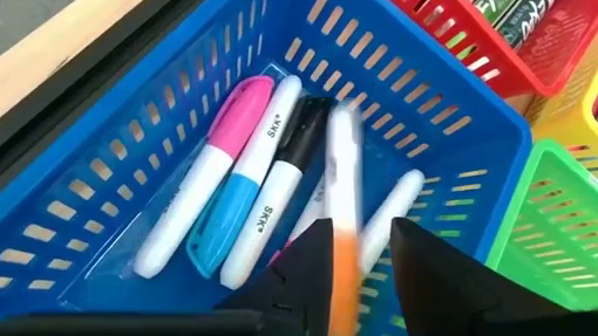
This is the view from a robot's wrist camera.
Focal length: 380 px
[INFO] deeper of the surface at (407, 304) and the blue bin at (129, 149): the blue bin at (129, 149)
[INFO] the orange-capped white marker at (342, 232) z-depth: 5.2 in
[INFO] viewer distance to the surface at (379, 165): 6.8 in
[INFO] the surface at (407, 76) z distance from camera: 5.5 in
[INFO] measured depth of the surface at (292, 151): 6.0 in
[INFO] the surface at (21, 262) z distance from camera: 4.2 in
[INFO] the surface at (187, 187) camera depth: 5.5 in
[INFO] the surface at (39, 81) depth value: 5.6 in
